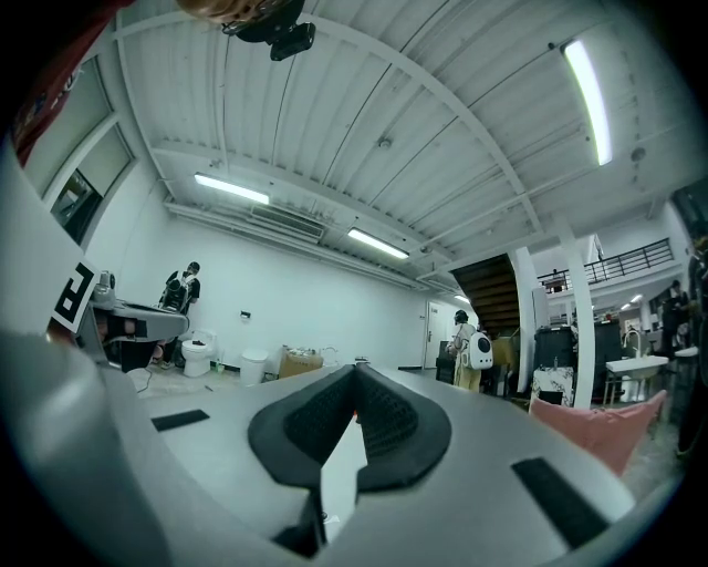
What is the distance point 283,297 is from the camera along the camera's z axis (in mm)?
3104

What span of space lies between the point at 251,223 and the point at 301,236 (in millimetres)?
958

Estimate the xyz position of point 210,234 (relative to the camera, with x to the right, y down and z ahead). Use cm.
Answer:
(-291.1, -93.0, 263.2)

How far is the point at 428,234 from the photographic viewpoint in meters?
2.796

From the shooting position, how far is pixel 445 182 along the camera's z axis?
1.742 metres

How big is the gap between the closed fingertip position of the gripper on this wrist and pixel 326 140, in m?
2.102

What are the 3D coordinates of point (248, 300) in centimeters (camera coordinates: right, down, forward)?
(-202.2, 36.4, 277.6)

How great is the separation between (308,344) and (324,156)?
3.131 m

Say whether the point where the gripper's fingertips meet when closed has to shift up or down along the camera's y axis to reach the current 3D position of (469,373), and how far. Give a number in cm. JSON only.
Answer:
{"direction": "down", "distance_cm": 103.7}

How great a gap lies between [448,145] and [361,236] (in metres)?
1.675

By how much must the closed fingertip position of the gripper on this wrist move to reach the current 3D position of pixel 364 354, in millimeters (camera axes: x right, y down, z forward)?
(170, 1639, 3542)

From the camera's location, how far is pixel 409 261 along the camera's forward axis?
12.752 feet

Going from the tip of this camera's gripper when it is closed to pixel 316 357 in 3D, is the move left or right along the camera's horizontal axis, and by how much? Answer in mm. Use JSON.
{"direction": "left", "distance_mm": 635}

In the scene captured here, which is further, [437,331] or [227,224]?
[437,331]

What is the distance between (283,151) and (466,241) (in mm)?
3224

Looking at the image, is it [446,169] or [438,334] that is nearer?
[446,169]

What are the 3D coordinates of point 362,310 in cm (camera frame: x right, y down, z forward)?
(11.4, 69.0, 386.0)

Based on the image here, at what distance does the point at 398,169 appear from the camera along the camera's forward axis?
1.729 metres

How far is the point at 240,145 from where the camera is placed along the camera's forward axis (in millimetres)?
1479

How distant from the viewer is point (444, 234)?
2.352 metres

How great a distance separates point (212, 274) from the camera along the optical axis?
2550 mm

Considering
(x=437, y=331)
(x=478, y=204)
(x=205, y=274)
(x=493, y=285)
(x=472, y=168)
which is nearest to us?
(x=472, y=168)

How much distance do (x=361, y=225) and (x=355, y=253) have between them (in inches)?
42.71

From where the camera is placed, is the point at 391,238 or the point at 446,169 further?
the point at 391,238

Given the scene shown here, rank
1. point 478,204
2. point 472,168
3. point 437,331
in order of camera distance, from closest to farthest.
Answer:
point 472,168 → point 478,204 → point 437,331

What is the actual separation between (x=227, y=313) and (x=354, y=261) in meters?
2.678

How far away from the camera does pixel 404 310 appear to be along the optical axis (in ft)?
14.665
